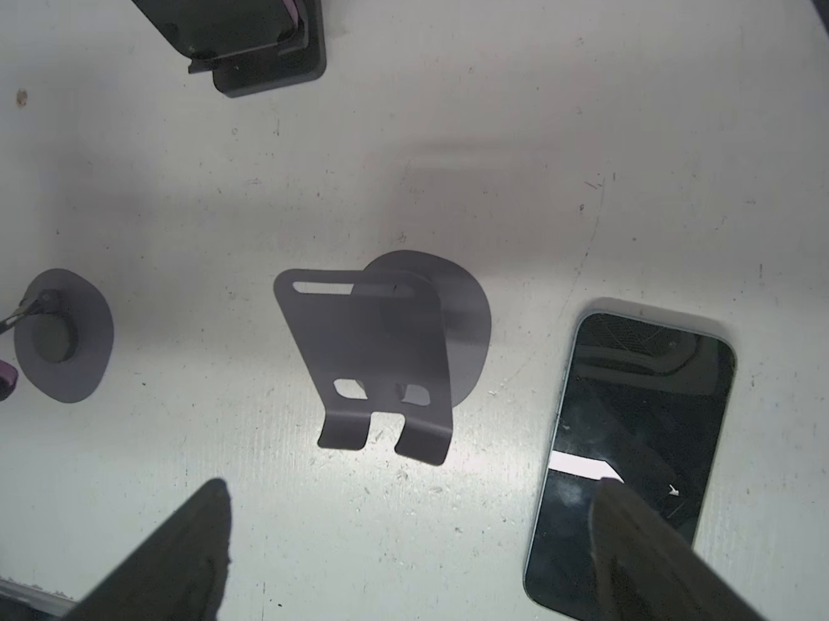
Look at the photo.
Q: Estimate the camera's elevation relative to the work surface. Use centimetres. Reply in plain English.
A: It's 22.9 cm up.
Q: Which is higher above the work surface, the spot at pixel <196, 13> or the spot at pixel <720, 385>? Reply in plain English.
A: It's the spot at pixel <196, 13>.
